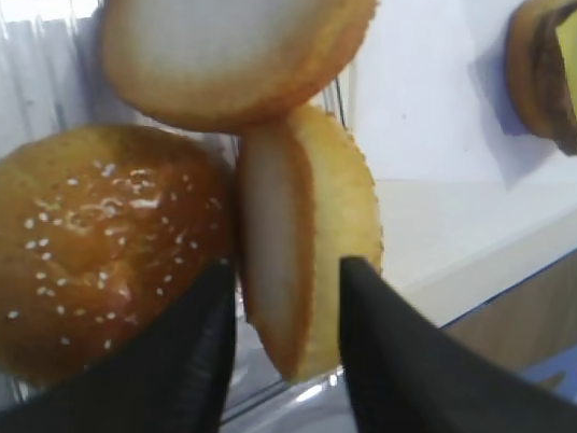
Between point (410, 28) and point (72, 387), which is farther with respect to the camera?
point (410, 28)

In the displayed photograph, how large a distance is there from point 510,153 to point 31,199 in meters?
0.275

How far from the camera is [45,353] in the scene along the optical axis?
15.8cm

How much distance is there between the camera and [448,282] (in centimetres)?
30.0

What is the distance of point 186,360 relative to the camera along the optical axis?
7.6cm

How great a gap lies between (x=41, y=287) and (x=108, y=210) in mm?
28

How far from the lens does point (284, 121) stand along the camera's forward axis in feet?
0.493

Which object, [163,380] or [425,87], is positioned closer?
[163,380]

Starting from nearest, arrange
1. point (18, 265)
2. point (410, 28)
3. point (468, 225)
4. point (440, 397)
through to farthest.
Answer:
point (440, 397), point (18, 265), point (410, 28), point (468, 225)

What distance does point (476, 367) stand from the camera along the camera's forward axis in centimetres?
7.4

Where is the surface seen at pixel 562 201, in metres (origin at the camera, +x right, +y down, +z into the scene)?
(0.184, -0.010, 0.358)

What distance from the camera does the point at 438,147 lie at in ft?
0.947

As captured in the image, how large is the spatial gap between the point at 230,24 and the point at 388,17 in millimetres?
130

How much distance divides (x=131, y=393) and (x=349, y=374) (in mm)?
57

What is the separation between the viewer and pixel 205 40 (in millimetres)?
158

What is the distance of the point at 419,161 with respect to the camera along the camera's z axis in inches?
11.07

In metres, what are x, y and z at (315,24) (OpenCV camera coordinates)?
(0.007, -0.052, 0.141)

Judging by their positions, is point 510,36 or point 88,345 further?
point 510,36

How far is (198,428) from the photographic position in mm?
79

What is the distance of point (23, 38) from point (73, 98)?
0.024 meters

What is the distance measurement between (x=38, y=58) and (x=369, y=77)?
0.487 feet

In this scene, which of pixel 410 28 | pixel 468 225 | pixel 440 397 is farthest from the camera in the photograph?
pixel 468 225

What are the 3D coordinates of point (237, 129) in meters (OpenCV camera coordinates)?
(-0.015, -0.026, 0.158)
